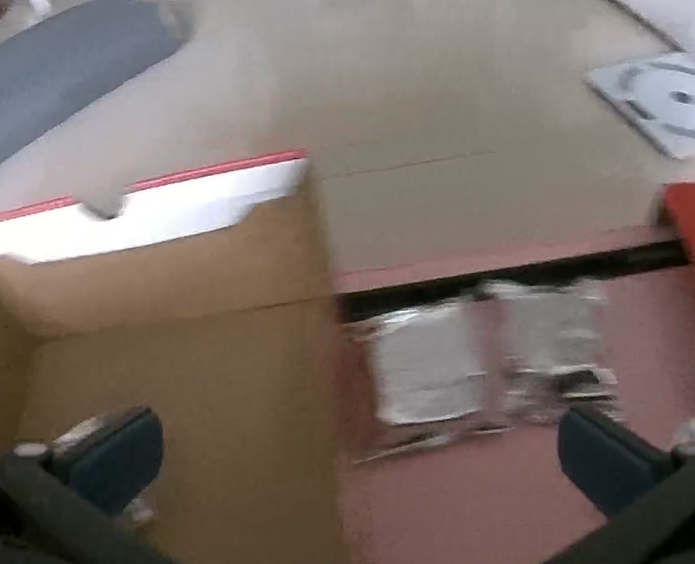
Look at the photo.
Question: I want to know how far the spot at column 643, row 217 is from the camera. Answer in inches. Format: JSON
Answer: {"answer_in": 29.5}

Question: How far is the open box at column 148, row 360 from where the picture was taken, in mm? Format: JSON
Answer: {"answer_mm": 379}

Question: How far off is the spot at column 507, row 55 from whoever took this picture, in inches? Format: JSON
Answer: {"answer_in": 40.9}

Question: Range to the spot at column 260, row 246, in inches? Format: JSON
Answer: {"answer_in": 13.7}

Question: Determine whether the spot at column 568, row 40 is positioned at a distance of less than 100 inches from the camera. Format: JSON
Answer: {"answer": true}

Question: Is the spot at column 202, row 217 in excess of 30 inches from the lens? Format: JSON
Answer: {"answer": false}

